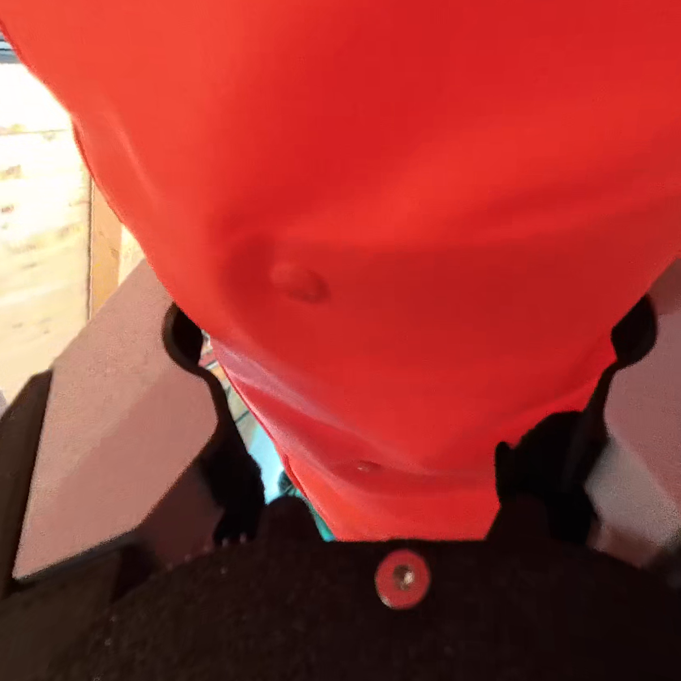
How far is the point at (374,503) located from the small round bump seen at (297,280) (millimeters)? 87mm
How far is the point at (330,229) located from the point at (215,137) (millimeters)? 18mm
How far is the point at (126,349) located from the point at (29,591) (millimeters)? 40mm
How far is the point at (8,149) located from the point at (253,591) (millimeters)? 3102mm
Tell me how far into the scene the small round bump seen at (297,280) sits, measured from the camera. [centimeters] About 7cm from the camera.
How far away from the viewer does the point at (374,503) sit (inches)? Roughly 5in.
